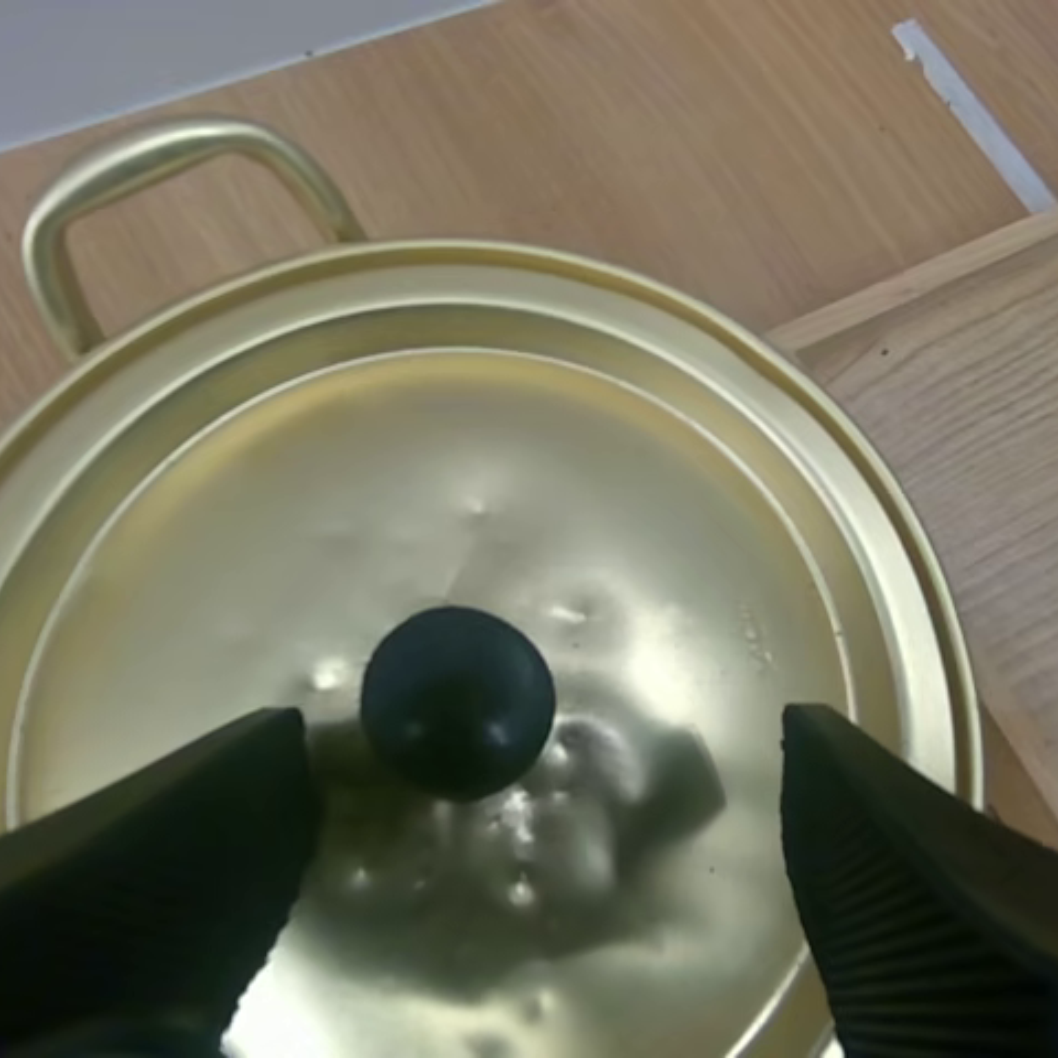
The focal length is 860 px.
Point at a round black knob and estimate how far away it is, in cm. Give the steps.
Position in the image: (459, 702)
Edges: (371, 659), (543, 745)
Span in the image = √((543 - 371)² + (745 - 659)²) = 192 px
Physical span ≈ 2.5 cm
Distance = focal length · physical span / span in the image = 860 · 2.5 / 192 = 11.2 cm
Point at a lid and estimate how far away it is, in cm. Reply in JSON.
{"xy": [642, 552], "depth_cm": 14.7}
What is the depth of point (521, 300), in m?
0.16
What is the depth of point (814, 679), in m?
0.15
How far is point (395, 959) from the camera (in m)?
0.12
